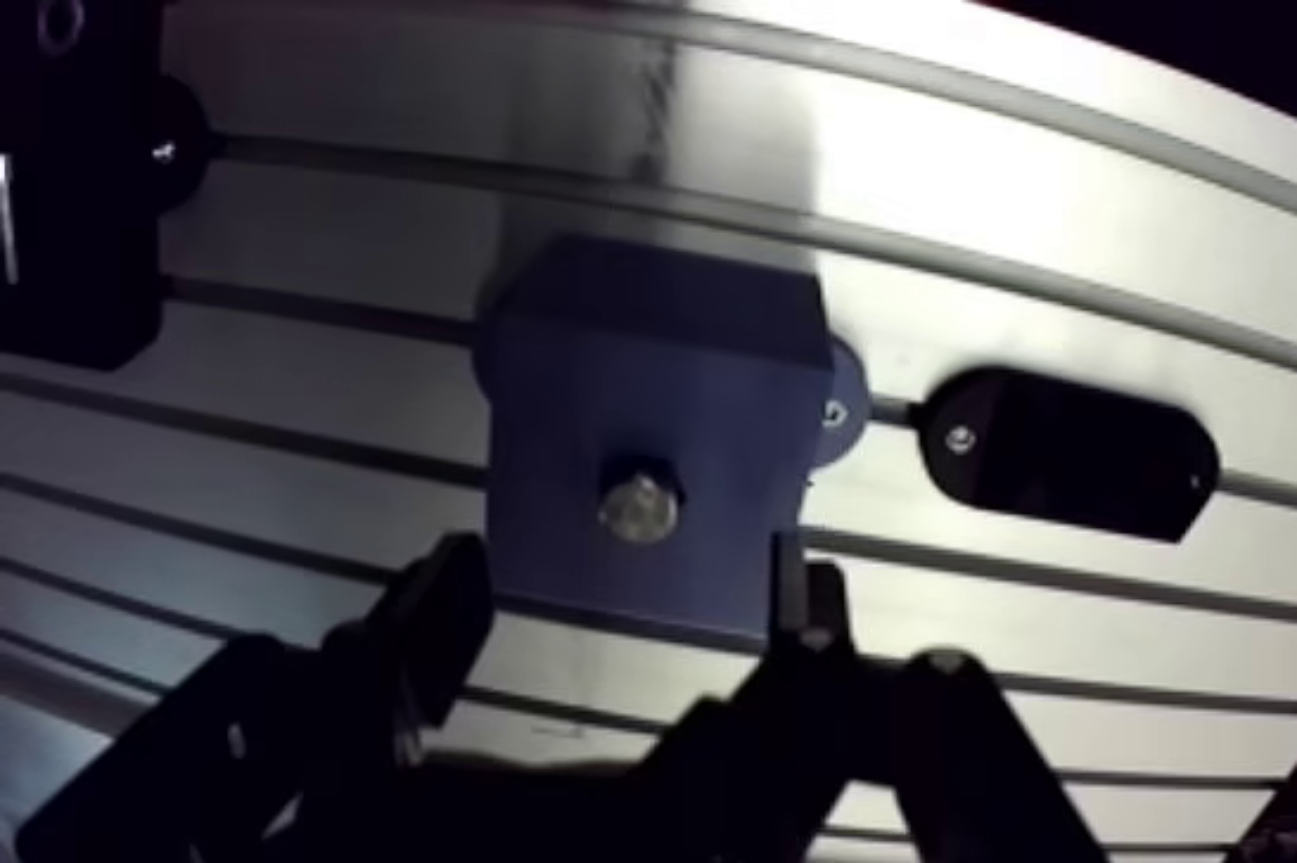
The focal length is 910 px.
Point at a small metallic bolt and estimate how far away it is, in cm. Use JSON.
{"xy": [639, 513], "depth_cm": 20.3}
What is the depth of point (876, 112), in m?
0.23
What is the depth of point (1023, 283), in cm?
26.3
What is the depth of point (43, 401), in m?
0.27
